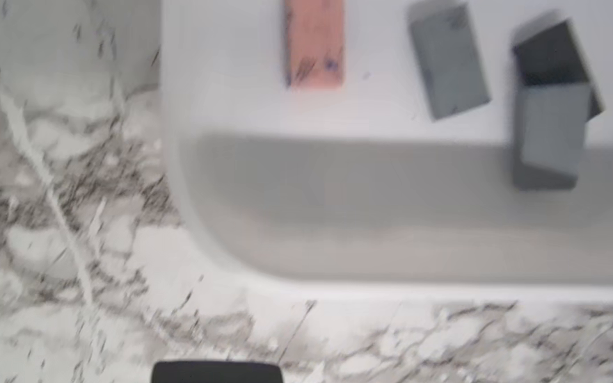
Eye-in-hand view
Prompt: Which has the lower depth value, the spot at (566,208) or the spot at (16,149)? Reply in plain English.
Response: The closer one is the spot at (16,149).

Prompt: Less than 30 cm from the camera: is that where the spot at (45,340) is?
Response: yes

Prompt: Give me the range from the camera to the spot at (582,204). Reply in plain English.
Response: Somewhere near 25.6 cm.

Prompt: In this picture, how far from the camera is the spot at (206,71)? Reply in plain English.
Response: Maybe 20.1 cm.

